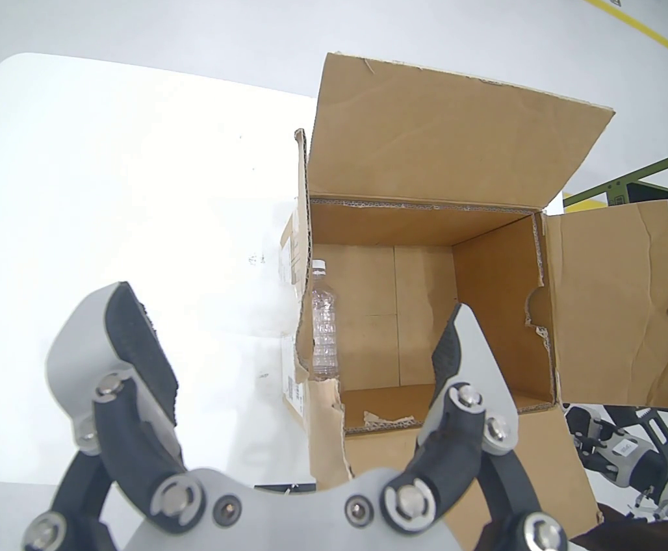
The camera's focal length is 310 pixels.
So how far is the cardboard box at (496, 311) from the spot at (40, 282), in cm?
~62.1 cm
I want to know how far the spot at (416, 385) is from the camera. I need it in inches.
~19.2 in
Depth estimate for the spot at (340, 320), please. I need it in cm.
~46.6 cm
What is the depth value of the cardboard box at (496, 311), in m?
~0.458 m
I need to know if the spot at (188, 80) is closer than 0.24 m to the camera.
No
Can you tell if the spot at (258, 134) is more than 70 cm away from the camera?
No
